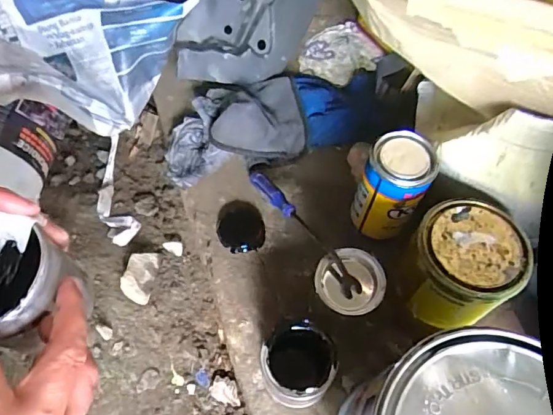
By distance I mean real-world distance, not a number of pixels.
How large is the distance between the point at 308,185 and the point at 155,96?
275 mm

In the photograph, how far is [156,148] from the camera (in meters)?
0.71

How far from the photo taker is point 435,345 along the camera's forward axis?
310 mm

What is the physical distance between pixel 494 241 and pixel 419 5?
0.761 feet

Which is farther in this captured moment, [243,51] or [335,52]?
[335,52]

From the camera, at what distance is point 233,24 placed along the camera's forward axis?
66.3 centimetres

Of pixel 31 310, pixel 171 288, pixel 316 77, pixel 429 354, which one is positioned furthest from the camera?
pixel 316 77

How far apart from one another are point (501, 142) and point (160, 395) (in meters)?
0.46

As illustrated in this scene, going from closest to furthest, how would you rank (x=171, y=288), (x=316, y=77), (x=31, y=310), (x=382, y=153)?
(x=31, y=310)
(x=382, y=153)
(x=171, y=288)
(x=316, y=77)

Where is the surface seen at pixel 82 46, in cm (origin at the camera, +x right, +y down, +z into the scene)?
(-27.1, -22.4, 63.7)

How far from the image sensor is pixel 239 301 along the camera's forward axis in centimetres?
53.6

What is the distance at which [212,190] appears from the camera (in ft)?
2.00

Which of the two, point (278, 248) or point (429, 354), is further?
point (278, 248)

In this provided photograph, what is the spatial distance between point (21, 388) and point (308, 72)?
597 mm

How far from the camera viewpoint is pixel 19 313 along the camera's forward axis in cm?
26.8

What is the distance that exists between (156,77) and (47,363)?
0.53m

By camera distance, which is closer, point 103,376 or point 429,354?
point 429,354

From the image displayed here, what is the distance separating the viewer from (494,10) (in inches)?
11.72

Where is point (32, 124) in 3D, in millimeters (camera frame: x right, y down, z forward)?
(-321, -109, 602)

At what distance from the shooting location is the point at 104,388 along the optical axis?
0.54 m

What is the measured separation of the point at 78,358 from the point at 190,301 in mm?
343

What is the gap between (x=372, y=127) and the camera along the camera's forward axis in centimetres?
62.5

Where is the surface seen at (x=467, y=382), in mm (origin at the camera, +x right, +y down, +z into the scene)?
(126, 115, 300)
